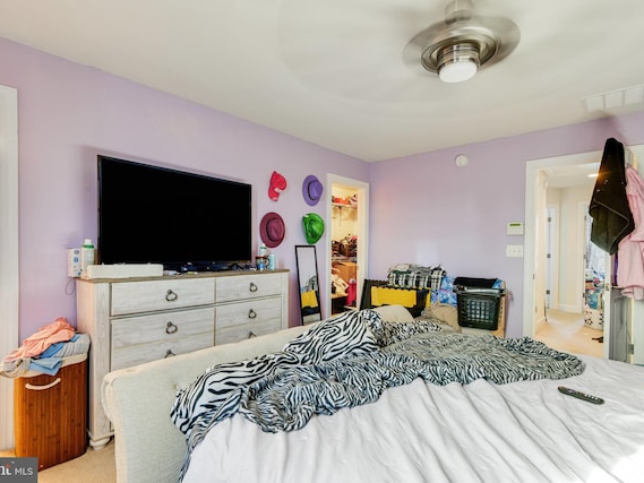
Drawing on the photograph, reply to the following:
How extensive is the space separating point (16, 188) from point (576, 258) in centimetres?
739

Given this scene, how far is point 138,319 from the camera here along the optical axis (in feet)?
6.65

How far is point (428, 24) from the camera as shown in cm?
171

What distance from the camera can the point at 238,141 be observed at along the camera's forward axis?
121 inches

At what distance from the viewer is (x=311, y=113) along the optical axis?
9.66 ft

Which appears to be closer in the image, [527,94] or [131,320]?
[131,320]

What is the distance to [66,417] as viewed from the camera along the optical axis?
1.84 meters

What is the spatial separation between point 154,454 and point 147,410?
0.49ft

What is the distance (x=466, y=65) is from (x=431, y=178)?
2.49 metres

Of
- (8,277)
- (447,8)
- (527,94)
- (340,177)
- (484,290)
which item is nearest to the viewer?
(447,8)

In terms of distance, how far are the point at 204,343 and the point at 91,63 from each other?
204 centimetres

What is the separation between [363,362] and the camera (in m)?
1.37

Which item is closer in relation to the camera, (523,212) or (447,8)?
(447,8)

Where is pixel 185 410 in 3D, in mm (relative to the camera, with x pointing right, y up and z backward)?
(-447, -551, -1066)

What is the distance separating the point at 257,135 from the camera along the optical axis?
3.24 m

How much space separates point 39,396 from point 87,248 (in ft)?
2.82

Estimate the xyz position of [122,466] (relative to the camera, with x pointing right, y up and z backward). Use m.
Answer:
(-0.65, -0.73, -1.06)

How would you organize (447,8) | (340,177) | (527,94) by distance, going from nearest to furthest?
(447,8) → (527,94) → (340,177)

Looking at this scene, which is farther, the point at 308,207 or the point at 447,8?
the point at 308,207

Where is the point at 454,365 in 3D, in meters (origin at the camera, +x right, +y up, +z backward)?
(0.56, -0.52, -1.37)

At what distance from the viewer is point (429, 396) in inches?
46.4

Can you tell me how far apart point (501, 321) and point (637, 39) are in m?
2.51

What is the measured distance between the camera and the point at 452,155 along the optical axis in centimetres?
393
